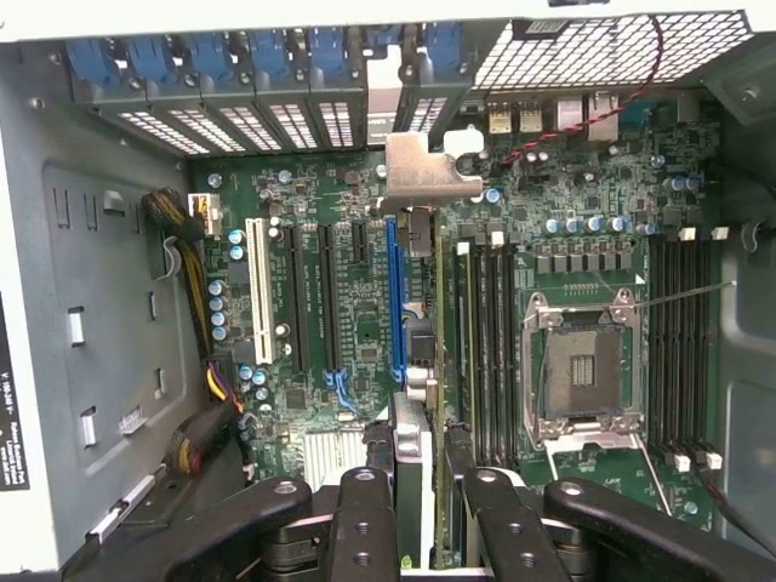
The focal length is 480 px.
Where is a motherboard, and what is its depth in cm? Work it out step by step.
Position in the image: (324, 303)
Opposite edges: (209, 297), (713, 319)
Apparent span = sqrt((713 - 209)^2 + (319 - 297)^2) = 504 px
Physical span ≈ 31.5 cm
Distance from the camera = focal length * physical span / apparent span = 480 * 31.5 / 504 = 30.0 cm
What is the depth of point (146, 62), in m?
0.16
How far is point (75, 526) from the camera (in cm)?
16.5
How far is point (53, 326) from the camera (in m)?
0.16
